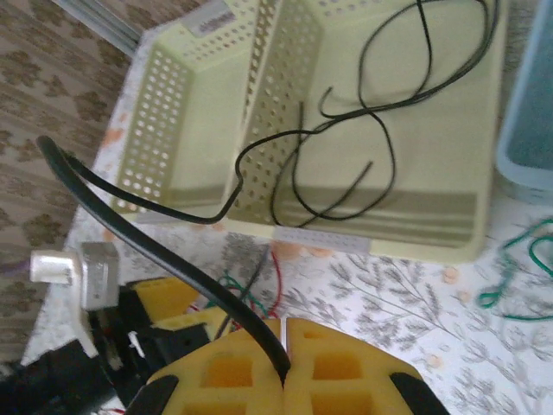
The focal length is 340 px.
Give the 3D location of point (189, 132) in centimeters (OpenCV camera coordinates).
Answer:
(-13.6, -11.4, 51.4)

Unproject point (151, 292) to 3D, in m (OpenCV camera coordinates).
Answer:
(-0.119, 0.080, 0.315)

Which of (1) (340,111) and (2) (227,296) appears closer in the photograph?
(2) (227,296)

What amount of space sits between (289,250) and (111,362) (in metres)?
0.190

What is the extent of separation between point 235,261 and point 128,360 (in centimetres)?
16.8

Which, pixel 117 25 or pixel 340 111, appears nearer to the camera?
pixel 340 111

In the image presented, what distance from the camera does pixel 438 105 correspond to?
308 mm

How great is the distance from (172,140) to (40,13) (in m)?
0.429

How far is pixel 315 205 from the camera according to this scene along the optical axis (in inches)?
13.76

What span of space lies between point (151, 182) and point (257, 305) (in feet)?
0.791

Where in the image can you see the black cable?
(207, 293)

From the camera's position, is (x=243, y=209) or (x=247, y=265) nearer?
(x=243, y=209)

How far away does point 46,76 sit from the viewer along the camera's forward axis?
66.4 centimetres

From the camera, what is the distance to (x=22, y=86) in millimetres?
635

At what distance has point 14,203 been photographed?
641mm

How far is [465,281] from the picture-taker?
25.9 cm

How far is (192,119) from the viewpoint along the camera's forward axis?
521mm

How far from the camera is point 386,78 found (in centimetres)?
34.7
